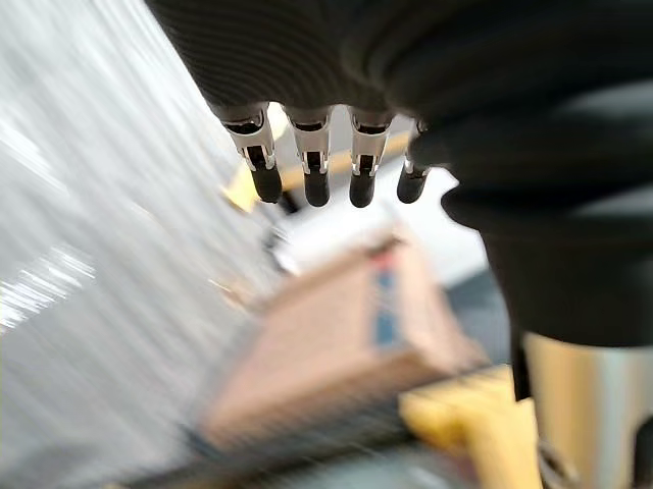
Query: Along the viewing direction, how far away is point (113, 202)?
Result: 861 mm
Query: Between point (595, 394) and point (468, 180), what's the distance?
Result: 65 mm
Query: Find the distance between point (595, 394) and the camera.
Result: 77 mm
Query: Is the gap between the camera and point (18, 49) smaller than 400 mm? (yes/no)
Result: no
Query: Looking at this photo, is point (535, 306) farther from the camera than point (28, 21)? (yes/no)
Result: no
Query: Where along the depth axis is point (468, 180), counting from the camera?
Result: 61 mm
